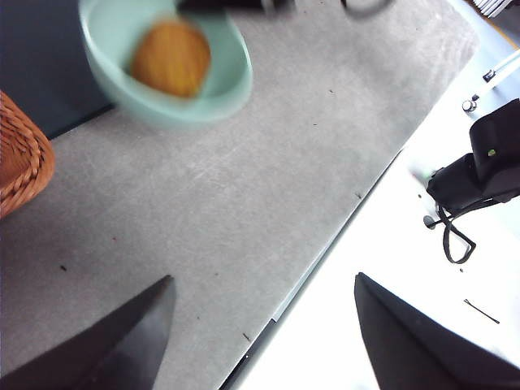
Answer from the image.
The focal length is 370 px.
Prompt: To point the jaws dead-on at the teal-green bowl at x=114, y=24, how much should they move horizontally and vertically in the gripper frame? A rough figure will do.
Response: Left 12 centimetres and up 9 centimetres.

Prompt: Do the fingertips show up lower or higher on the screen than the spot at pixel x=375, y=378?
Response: Higher.

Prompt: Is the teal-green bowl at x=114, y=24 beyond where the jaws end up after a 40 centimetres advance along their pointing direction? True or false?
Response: False.

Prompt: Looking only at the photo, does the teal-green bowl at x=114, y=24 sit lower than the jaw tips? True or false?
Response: False.

